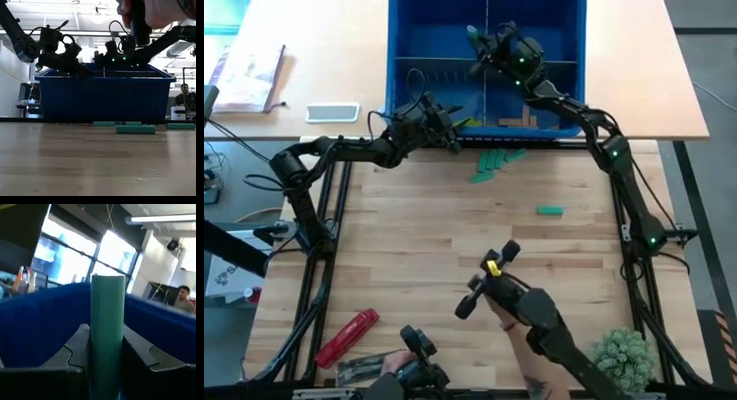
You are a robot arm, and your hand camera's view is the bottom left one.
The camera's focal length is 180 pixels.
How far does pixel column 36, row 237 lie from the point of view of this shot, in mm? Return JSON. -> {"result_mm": 2888}
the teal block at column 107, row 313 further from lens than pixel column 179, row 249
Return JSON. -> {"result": false}
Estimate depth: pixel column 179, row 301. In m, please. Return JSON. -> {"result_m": 2.546}
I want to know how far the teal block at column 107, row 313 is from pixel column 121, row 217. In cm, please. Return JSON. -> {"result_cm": 410.4}
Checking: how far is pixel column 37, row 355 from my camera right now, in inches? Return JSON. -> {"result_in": 12.5}
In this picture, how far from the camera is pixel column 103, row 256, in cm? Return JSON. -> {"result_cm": 393.0}
